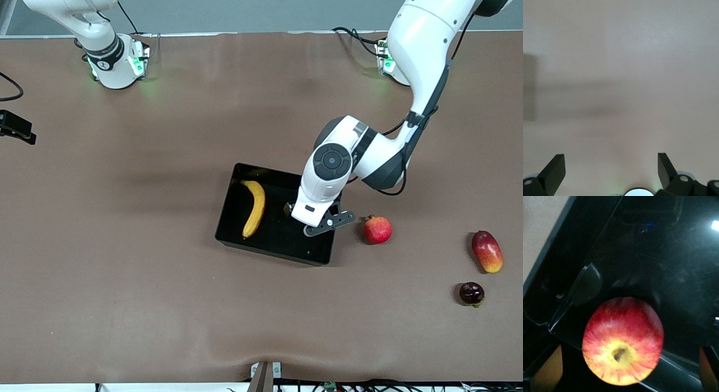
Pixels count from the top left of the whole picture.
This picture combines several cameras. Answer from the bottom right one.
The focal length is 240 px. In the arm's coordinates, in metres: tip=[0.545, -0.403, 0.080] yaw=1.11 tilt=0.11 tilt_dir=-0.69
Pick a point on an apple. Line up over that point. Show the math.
Apple: at (623, 340)
Where the gripper would land: (632, 344)
Gap right in the picture ≈ -0.007 m
Gap up in the picture ≈ 0.003 m
Picture right, in the arm's axes = (cos(yaw), sin(yaw)) = (cos(1.11), sin(1.11)) = (0.445, 0.896)
Picture up, in the arm's axes = (-sin(yaw), cos(yaw)) = (-0.896, 0.445)
Move = gap right × picture right + gap up × picture up = -0.007 × (0.445, 0.896) + 0.003 × (-0.896, 0.445) = (-0.006, -0.005) m
New position = tip + move = (0.545, -0.403) + (-0.006, -0.005) = (0.539, -0.408) m
Length of the move = √((-0.006)² + (-0.005)²) = 0.008 m
Lined up before moving (within 0.02 m)? 0.008 < 0.02, so yes
